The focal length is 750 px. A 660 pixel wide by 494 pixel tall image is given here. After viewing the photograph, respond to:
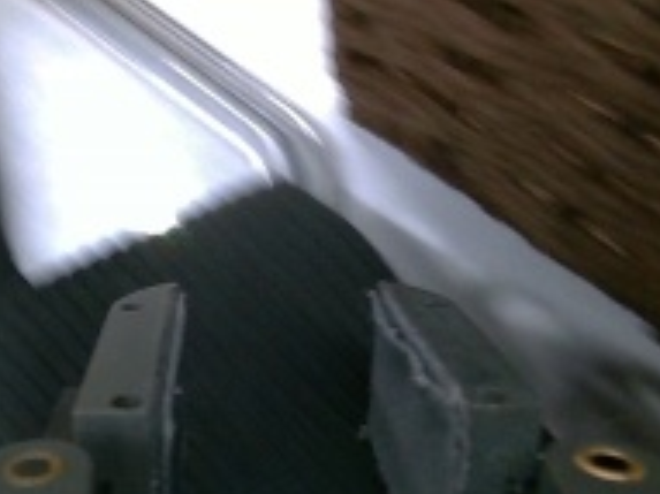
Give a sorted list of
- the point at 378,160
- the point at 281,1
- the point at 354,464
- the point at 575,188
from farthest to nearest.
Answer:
the point at 281,1
the point at 378,160
the point at 575,188
the point at 354,464

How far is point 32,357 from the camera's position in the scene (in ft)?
0.44

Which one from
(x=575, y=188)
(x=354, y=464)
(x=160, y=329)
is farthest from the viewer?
(x=575, y=188)

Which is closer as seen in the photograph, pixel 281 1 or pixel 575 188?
pixel 575 188

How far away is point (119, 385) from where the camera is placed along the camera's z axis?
0.245ft

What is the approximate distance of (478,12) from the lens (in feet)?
0.41

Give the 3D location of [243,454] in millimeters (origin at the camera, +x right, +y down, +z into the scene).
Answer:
(-13, 32, 114)

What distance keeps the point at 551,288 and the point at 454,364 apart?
2.91 inches

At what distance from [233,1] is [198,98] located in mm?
32

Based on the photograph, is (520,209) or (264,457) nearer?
(264,457)

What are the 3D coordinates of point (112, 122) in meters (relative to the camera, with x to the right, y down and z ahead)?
(-0.052, -0.030, 0.175)

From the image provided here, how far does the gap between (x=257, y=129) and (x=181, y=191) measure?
2.2cm

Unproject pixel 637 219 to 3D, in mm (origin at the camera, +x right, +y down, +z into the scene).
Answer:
(48, -4, 129)

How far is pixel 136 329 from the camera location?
8.7 centimetres

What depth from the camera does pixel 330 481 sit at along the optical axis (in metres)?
0.11

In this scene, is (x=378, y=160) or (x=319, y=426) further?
(x=378, y=160)

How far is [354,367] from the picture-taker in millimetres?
124

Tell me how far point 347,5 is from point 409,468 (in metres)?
0.09

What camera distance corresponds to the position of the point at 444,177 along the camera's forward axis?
16.0 centimetres

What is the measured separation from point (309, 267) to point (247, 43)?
0.238 feet

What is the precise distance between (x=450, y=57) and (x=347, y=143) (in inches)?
1.52

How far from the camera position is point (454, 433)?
76 millimetres

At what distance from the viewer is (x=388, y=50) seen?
147 mm
